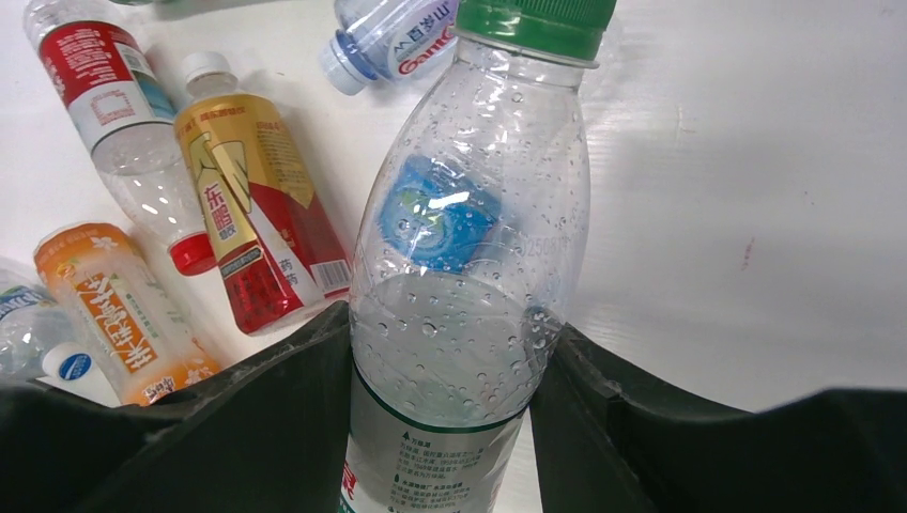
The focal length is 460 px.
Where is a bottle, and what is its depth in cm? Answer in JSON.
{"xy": [92, 59], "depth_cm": 31.4}
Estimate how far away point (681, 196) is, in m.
0.23
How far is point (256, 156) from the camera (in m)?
0.27
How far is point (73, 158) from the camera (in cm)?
42.1
